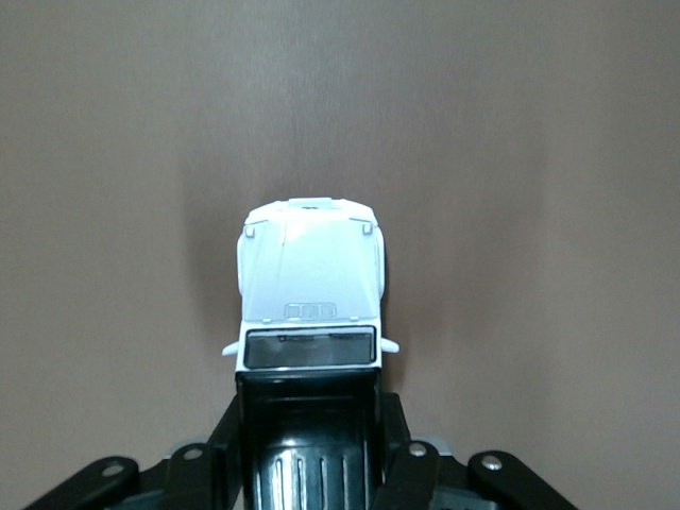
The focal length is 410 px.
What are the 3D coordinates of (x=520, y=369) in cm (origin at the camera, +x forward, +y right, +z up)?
(17.0, 7.3, -4.6)

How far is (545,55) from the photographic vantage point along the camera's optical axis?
159mm

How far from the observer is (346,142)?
0.161 meters

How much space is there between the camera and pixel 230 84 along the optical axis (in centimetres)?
15.8

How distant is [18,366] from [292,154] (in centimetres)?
14.3

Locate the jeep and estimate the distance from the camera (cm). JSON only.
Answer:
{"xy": [309, 281], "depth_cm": 13.6}

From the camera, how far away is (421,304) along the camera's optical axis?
16.7cm

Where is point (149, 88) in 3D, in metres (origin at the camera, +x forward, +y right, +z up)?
(0.158, -0.075, 0.066)

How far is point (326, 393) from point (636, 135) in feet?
0.510

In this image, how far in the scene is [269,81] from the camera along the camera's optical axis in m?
0.158

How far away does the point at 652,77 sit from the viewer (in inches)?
6.28

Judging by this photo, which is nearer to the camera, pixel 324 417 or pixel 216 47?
pixel 324 417

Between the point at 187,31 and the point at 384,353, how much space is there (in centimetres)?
14.8

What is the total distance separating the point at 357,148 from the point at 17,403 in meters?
0.175

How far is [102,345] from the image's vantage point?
0.168m

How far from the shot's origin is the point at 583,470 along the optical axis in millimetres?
175
